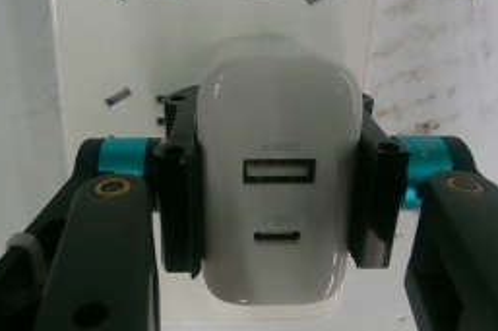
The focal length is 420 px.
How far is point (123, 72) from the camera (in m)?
0.114
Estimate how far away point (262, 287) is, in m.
0.074
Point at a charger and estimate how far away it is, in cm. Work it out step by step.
Location: (276, 194)
Edges: (280, 55), (280, 304)
Size in pixels = 304 - 55 = 249 px
True size ≈ 4.4 cm
Distance = focal length * true size / size in pixels = 420 * 4.4 / 249 = 7.4 cm
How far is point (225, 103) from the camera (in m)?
0.066
